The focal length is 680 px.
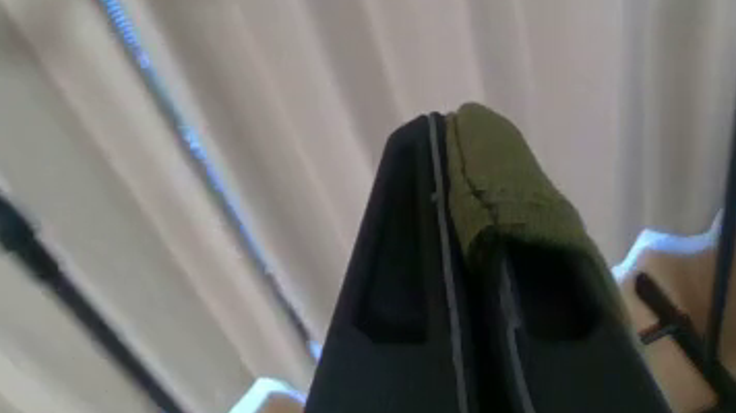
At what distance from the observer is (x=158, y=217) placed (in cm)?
101.6

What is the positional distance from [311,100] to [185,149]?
0.562ft

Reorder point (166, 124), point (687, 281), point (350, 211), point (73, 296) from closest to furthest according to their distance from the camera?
point (73, 296) → point (166, 124) → point (350, 211) → point (687, 281)

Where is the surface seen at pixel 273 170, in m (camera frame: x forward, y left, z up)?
(0.963, 0.134, 0.054)

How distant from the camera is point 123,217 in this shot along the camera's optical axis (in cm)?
98.6

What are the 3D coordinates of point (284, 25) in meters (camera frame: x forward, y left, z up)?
(0.797, 0.100, 0.217)

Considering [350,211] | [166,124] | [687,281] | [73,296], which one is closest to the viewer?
[73,296]

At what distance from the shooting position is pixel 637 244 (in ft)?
4.248

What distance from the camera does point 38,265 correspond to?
58.4cm

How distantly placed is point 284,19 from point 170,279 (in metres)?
0.507

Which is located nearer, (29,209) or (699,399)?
(29,209)

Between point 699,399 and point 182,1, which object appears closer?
point 182,1

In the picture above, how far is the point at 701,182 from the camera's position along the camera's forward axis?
1187mm

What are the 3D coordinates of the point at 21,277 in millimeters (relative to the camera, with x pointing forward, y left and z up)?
(1009, 504, -102)

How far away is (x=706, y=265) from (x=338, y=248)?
0.726 m

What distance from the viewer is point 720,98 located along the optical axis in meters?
1.050

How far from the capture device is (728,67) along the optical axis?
3.307ft

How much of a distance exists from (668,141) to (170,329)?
0.888 m

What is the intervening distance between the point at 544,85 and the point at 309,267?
468mm

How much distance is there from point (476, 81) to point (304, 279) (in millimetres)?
428

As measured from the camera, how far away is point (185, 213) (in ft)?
3.213

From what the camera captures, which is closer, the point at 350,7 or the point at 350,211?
the point at 350,7

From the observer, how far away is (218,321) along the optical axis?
121.5 centimetres
